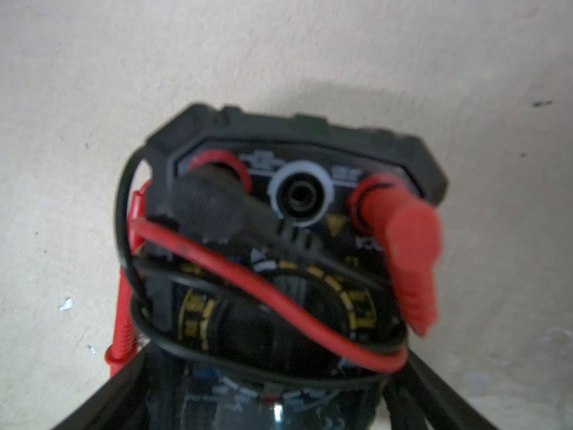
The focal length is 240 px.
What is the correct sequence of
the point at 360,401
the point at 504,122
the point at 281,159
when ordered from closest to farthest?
the point at 281,159 < the point at 360,401 < the point at 504,122

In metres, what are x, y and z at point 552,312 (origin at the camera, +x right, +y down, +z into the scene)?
(0.097, 0.033, 0.094)

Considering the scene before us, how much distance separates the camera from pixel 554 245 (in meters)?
0.092

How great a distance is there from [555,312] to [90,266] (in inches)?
7.62

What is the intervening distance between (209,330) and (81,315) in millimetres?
102

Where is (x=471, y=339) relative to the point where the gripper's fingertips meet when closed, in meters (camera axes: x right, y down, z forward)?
(0.076, -0.005, 0.003)

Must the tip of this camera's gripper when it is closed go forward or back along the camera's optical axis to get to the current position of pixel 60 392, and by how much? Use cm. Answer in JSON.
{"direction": "forward", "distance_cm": 2.4}

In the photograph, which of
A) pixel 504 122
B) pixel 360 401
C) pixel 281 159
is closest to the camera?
pixel 281 159

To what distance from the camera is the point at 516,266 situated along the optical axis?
0.094m

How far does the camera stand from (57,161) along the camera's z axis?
0.106 metres

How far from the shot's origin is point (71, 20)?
0.099 meters

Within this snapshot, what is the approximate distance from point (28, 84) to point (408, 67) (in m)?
0.163

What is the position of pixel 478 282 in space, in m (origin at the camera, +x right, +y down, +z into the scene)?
(0.072, 0.024, 0.096)

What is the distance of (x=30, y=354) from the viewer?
11.9 centimetres

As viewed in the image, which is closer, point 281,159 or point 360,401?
point 281,159

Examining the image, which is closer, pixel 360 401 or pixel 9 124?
pixel 360 401

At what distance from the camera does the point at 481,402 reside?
0.328 feet

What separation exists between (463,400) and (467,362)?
0.040 m

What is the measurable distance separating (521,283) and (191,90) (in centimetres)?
14.5

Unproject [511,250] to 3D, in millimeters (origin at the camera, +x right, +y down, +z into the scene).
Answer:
(82, 12, 93)

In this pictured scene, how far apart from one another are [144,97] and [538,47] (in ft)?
0.481

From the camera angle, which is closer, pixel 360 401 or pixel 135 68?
pixel 360 401

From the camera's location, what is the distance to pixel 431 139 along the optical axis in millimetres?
92

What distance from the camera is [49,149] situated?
106mm

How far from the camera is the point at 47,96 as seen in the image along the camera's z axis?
0.339 ft

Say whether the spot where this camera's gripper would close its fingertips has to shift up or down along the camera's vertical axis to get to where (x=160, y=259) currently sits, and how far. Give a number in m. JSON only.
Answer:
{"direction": "up", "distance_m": 0.041}

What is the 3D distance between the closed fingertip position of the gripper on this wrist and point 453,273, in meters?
0.074
